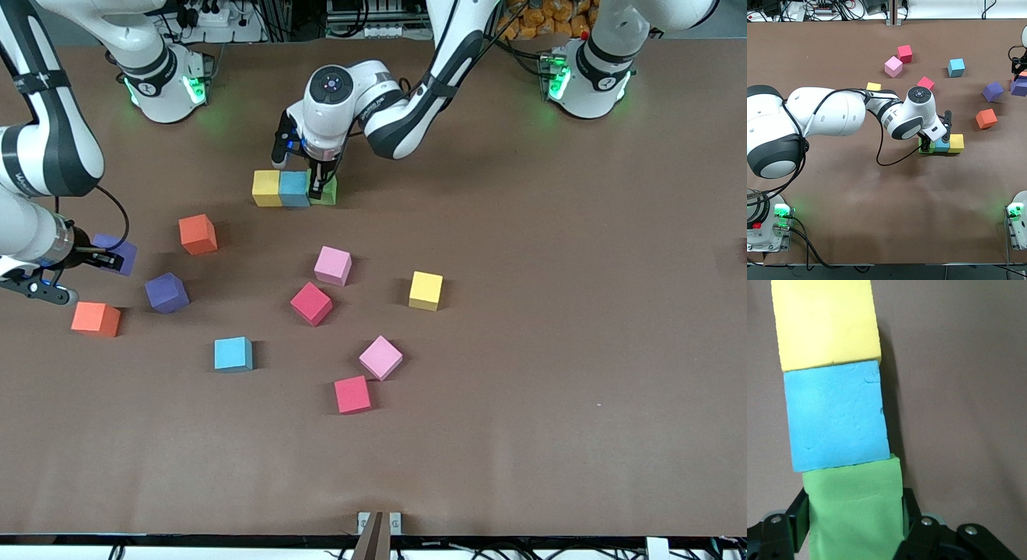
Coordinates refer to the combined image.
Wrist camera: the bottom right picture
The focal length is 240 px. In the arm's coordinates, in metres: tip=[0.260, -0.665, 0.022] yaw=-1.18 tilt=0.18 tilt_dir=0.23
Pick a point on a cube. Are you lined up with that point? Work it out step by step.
Cube: at (854, 511)
Going straight down, the gripper lands at: (857, 506)
Gap right in the image ≈ -0.001 m
Gap up in the image ≈ 0.005 m (as if seen from straight overhead; perspective puts the point's pixel below the landing spot)
Image right, in the arm's axes = (cos(yaw), sin(yaw)) = (cos(-1.18), sin(-1.18)) = (0.381, -0.925)
Image up, in the arm's axes = (-sin(yaw), cos(yaw)) = (0.925, 0.381)
Move = gap right * image right + gap up * image up = -0.001 * (0.381, -0.925) + 0.005 * (0.925, 0.381) = (0.004, 0.003) m
Target = tip + move = (0.260, -0.665) + (0.004, 0.003) = (0.264, -0.662) m
Length of the move = sqrt(0.004^2 + 0.003^2) = 0.005 m
Lined up (within 0.02 m)? 0.005 < 0.02, so yes
